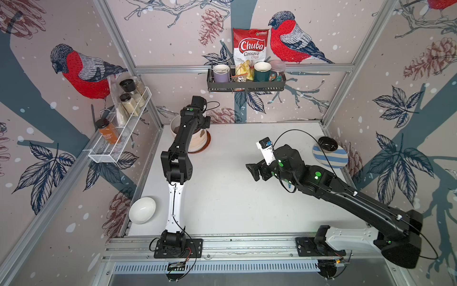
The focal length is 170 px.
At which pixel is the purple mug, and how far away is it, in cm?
(221, 72), 81.4 cm
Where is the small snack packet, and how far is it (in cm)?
(241, 78), 86.0 cm
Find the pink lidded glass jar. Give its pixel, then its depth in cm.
(278, 66), 86.1 cm
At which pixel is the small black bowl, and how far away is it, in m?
(328, 143), 1.069 m
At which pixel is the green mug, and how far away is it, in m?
(262, 70), 0.811 m
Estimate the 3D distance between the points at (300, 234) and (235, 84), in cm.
78.5
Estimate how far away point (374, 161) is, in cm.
84.8
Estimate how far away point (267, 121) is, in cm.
127.1
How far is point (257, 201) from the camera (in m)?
0.88
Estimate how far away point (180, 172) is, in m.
0.63
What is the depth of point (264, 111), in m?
1.25
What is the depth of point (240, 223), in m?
0.81
